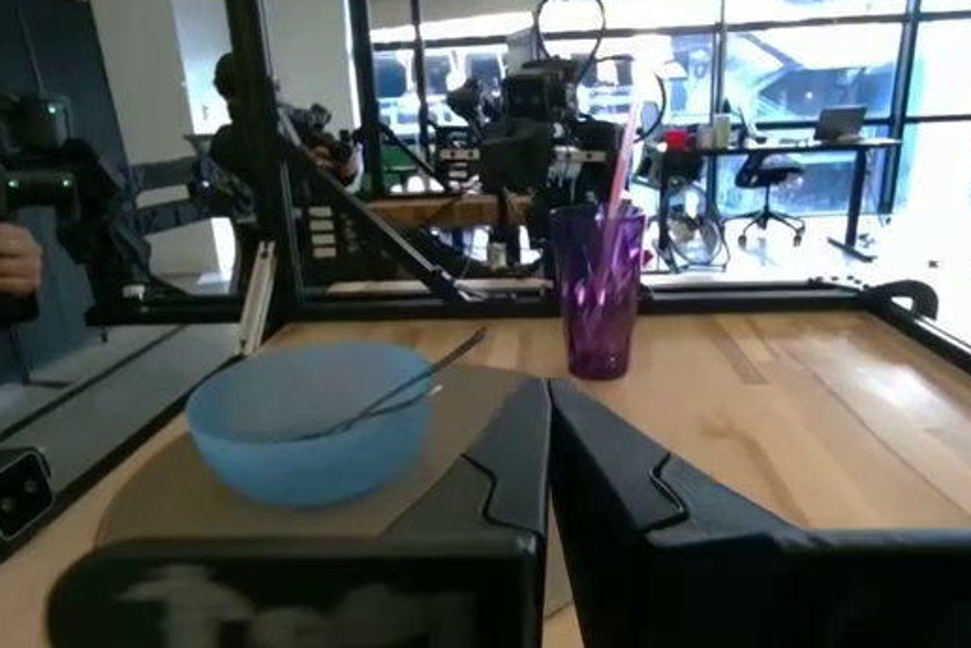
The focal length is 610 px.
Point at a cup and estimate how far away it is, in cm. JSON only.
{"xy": [598, 245], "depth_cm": 54.3}
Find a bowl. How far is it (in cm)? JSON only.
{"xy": [288, 393], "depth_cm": 49.2}
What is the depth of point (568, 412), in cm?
8.9
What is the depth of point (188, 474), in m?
0.453
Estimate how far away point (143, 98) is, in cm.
361.6
